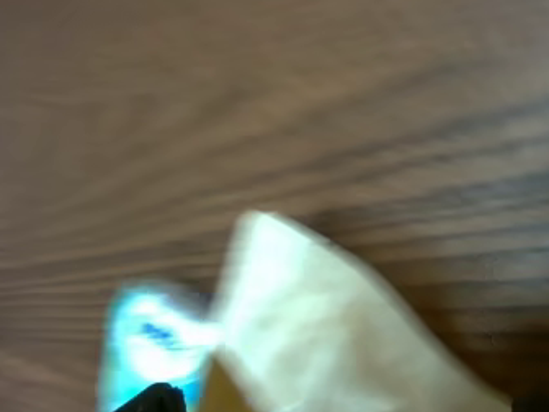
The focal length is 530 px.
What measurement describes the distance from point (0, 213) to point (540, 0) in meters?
0.264

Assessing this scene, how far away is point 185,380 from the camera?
0.567 feet

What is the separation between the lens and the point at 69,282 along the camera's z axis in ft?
0.835

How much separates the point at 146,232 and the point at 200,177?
36 mm

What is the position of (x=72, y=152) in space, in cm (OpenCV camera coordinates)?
(-9.0, -2.4, 25.8)

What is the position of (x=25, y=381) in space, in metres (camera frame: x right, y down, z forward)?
(-0.117, 0.084, 0.270)

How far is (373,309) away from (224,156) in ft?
0.283

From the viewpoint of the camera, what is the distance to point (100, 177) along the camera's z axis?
246 mm

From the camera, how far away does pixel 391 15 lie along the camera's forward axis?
0.553ft

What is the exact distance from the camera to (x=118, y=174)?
0.786 feet

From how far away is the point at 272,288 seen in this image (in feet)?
0.541

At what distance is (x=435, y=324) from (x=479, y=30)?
0.089 m

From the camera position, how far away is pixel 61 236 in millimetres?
259

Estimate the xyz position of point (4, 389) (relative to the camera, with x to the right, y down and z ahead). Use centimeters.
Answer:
(-13.1, 9.1, 27.9)

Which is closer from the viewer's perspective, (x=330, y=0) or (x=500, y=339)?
(x=500, y=339)

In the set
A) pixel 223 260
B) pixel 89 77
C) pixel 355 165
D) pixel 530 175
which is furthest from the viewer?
pixel 89 77

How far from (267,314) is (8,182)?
0.183m

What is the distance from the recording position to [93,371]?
0.242 m

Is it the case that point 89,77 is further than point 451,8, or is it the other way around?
point 89,77

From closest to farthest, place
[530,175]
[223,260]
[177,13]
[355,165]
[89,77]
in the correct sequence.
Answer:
[530,175] → [355,165] → [223,260] → [177,13] → [89,77]

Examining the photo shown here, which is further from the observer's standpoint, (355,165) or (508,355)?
(355,165)

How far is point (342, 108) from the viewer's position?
177 mm
